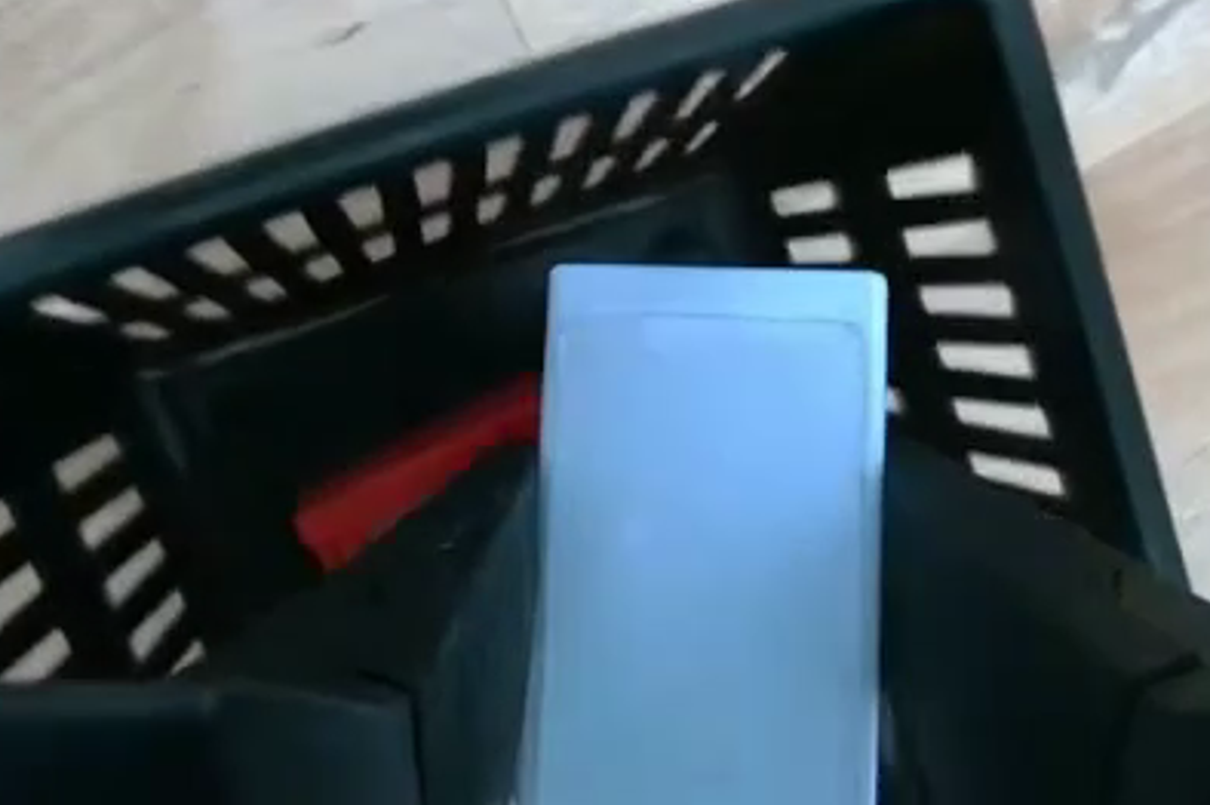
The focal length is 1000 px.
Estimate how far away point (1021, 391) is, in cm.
10.5
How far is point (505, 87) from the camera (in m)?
0.083
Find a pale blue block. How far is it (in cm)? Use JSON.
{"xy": [707, 499], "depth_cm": 9.4}
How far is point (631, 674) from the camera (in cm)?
9.3
